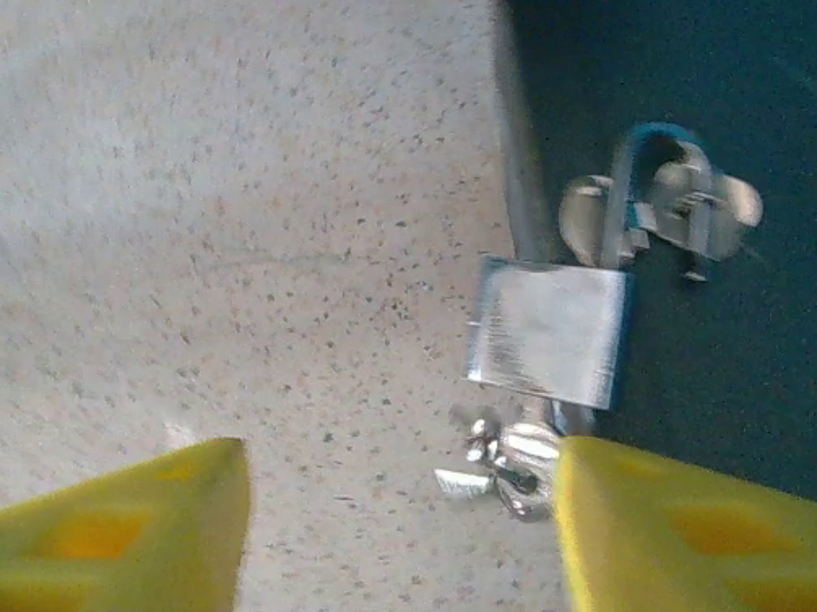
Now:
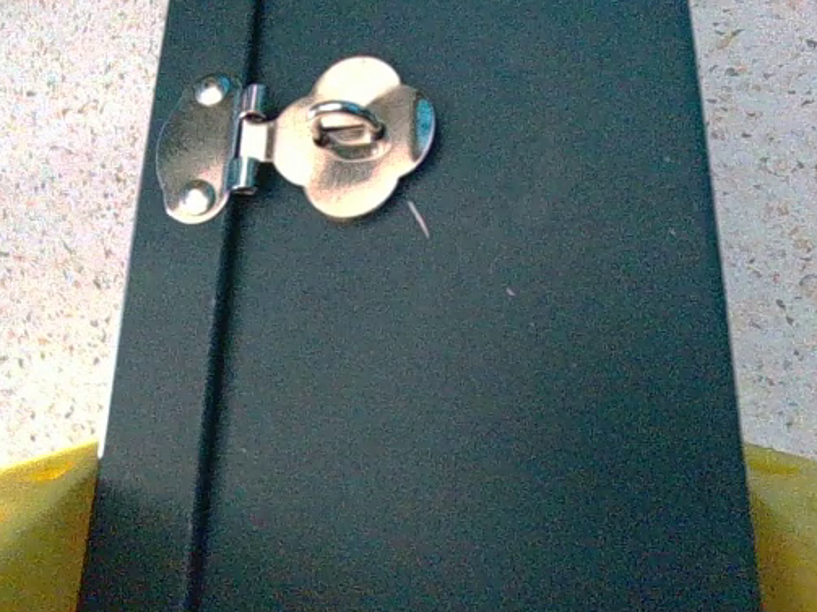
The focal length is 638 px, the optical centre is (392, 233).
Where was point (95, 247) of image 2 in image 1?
[180, 303]
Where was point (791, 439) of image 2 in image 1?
hidden
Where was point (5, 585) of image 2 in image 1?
on the gripper
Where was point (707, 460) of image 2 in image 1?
on the gripper
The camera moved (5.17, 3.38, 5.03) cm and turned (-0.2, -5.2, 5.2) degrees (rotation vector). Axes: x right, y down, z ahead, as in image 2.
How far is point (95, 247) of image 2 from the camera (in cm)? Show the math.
In image 1: (180, 303)
Lens distortion: small
Without the rotation = (180, 303) rotated by (0.2, 5.2, -5.2) degrees = (249, 315)
Disparity in x = 249 − 95 = 154 px
Pixels from centre = 249 − 392 = -143 px
Depth = (focal length × move right − pixels from centre × move ahead) ÷ disparity = (638 × 5.17 − (-143) × 5.03) ÷ 154 = (3298.46 − (-719.29)) ÷ 154 = 4017.75 ÷ 154 = 26.1 cm
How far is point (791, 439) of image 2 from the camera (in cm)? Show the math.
In image 1: hidden, so can't triangulate
Estimated depth ≈ 16.5 cm
